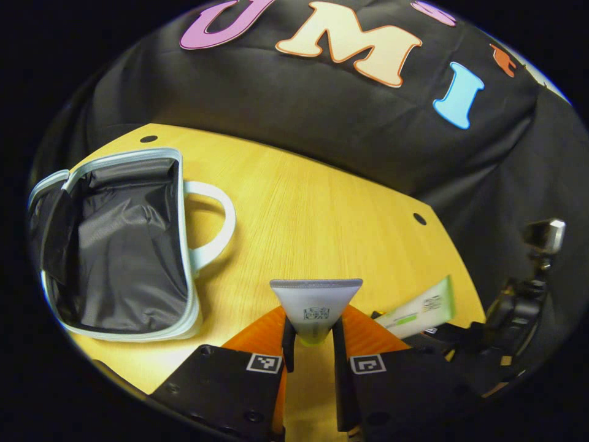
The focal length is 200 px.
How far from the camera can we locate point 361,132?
1.501 feet

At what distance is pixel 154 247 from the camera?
20.3cm

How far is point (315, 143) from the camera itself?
1.654 ft

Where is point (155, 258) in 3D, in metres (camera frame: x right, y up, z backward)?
(-0.172, -0.050, -0.193)

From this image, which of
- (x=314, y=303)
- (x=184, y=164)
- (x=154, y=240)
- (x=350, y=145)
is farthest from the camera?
(x=350, y=145)

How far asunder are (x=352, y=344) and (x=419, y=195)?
68.2 centimetres

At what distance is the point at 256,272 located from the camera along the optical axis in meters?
0.243

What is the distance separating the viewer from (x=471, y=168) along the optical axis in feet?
1.530

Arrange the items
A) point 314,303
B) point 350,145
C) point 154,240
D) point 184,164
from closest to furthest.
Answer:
1. point 314,303
2. point 154,240
3. point 184,164
4. point 350,145

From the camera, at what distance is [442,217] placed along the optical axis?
61.4cm

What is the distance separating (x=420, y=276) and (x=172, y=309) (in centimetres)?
42.0

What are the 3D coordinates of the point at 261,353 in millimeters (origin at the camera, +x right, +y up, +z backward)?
(-17, -68, -69)

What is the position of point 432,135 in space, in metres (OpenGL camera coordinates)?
(0.395, 0.291, -0.421)

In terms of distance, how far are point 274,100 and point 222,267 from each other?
46.2 cm

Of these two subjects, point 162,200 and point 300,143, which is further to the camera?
point 300,143

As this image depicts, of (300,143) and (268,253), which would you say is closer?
(268,253)

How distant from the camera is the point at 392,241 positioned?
1.264 ft

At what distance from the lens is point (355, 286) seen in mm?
81

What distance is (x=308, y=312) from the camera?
3.54 inches

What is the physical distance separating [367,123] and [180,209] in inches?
19.03

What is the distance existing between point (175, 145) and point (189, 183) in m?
0.273

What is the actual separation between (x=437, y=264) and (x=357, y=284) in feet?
1.427

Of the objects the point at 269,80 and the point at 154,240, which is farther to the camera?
the point at 269,80
